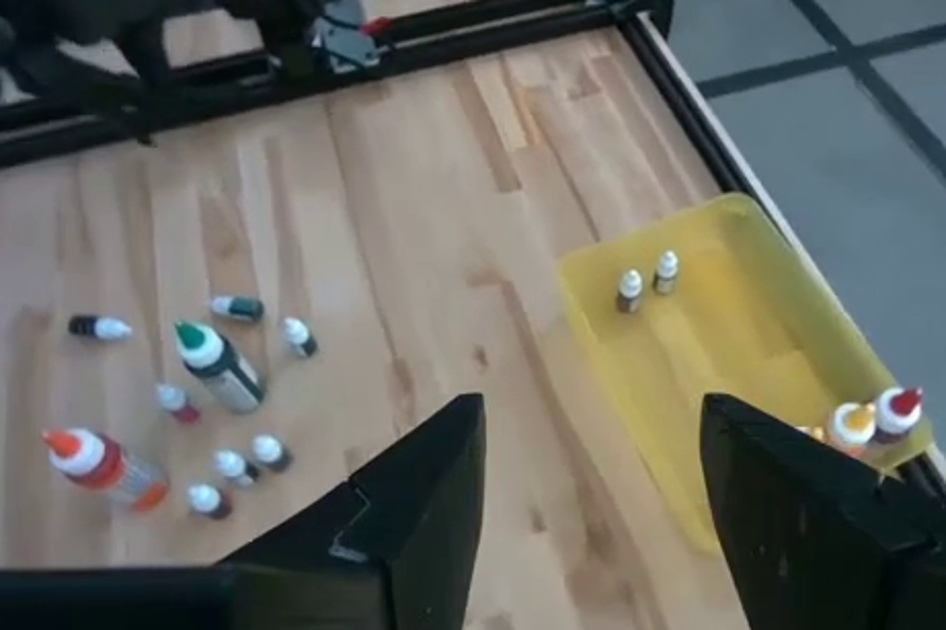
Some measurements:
In the robot's view, is the small bottle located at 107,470 wider than 0.8 in?
Yes.
Compared with the white cap located at 204,495, is the translucent yellow tray located at 750,337 further right or left in the photo?
Right.
Horizontally in the photo, is the path from the small bottle to the translucent yellow tray located at 750,337 to the right or to the left?
Right.
Starting from the white cap located at 204,495, which way in the image do you go to reach the translucent yellow tray located at 750,337: up or down?
Up.
